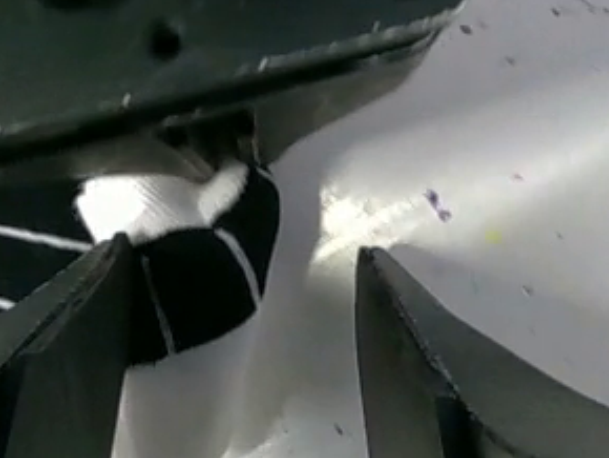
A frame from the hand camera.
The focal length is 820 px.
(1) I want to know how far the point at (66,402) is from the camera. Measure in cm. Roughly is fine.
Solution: Around 10 cm.
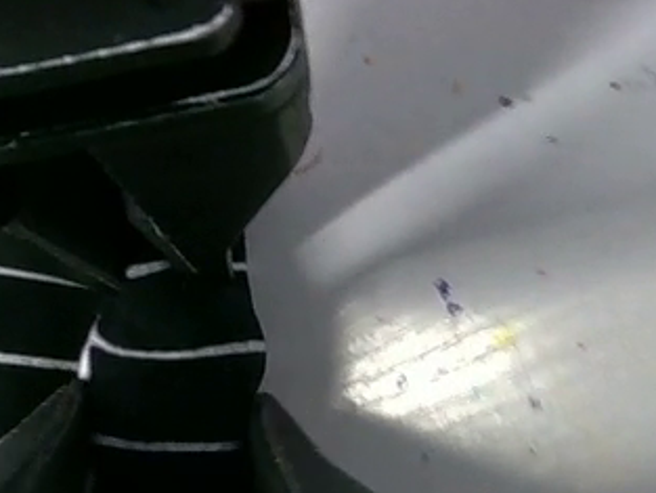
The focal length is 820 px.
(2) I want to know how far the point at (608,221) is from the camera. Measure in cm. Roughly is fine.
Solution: Around 13 cm.
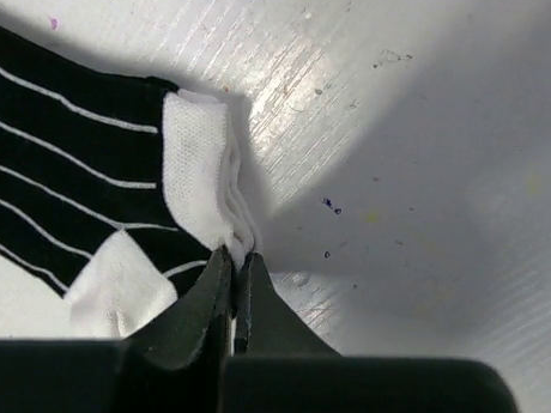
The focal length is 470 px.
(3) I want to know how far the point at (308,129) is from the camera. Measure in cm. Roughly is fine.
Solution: Around 13 cm.
